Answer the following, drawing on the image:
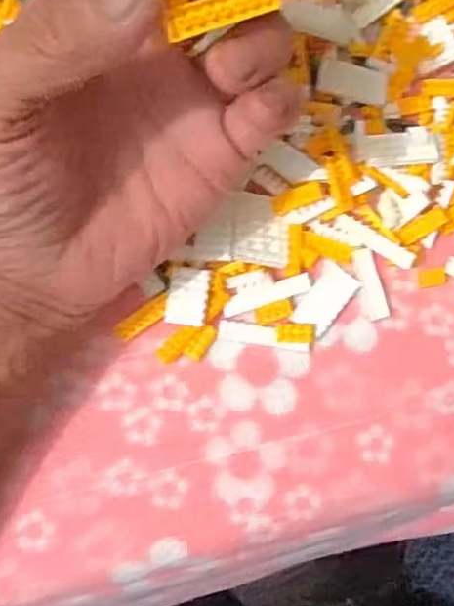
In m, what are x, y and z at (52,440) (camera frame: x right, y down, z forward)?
(-0.071, 0.057, 0.282)

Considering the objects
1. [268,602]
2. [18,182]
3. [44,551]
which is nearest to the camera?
[18,182]

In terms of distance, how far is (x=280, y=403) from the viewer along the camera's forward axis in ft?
0.922

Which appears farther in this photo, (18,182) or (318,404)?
(318,404)

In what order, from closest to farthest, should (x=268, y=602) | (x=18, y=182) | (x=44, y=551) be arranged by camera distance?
(x=18, y=182)
(x=44, y=551)
(x=268, y=602)

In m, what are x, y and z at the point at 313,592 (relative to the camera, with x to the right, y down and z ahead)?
(0.064, 0.209, 0.456)

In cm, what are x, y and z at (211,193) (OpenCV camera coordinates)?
(-0.5, -4.0, 24.0)

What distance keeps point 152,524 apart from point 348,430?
0.091 metres

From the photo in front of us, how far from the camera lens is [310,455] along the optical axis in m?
0.276

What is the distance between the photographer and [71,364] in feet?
0.941

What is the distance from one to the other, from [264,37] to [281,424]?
159 mm

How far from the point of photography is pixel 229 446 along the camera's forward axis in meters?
0.279

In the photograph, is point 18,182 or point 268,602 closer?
point 18,182

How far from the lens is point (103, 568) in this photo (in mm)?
280

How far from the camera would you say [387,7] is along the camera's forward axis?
292 mm

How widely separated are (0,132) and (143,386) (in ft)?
0.422

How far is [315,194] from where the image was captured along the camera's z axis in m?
0.279

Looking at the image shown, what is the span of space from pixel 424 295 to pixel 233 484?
11.8cm

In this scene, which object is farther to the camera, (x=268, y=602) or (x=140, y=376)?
(x=268, y=602)

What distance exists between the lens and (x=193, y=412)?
0.282m

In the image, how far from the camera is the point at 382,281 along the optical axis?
283mm
